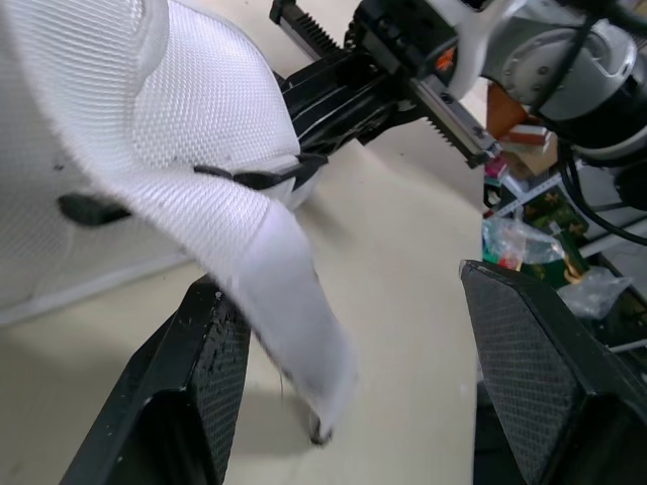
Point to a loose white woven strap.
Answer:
(287,302)

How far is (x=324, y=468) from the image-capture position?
12.7 centimetres

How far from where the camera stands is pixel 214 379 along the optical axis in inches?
2.68

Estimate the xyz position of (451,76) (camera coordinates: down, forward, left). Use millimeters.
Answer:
(-72, 169, -54)

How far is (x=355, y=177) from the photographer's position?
0.206m

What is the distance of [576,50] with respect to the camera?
7.60 inches

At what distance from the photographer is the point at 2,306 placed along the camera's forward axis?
9.3 centimetres

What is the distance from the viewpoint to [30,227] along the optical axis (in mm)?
77

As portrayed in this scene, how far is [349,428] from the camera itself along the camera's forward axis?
0.138 meters

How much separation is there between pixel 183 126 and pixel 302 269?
44 millimetres

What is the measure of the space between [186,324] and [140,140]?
3.8cm

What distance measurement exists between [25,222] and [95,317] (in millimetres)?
42

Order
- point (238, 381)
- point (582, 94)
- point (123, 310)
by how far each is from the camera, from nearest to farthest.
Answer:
point (238, 381)
point (123, 310)
point (582, 94)

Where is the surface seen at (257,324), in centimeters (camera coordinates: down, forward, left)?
(1.4, 7.0, 1.2)

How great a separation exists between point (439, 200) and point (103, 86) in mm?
208

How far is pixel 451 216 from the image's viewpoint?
24.4 centimetres

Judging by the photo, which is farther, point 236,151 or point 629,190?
point 629,190

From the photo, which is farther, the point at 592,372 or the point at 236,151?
the point at 236,151
